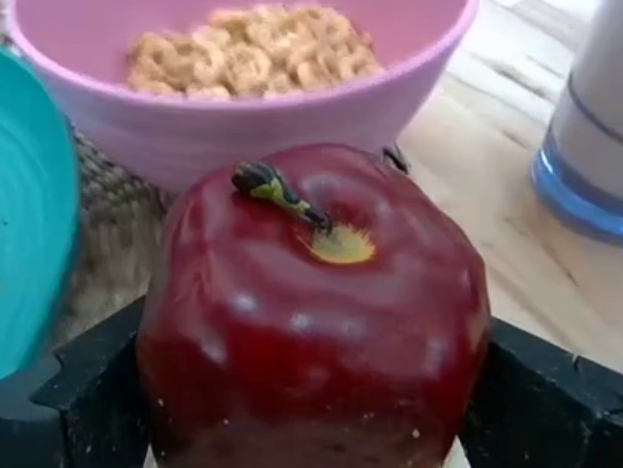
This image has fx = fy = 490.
Checking the surface at (359,274) against the surface at (238,111), the one with less depth is the surface at (359,274).
The camera's distance to the surface at (253,390) comes out to 65 mm.
In this image, the depth of the dark red apple located at (310,304) is roughly 67 mm.
The surface at (296,124) sits 129 mm from the camera.
Of the surface at (286,263) and the surface at (505,225), the one with the larger depth is the surface at (505,225).
The image puts the surface at (248,234) at a depth of 71 mm.
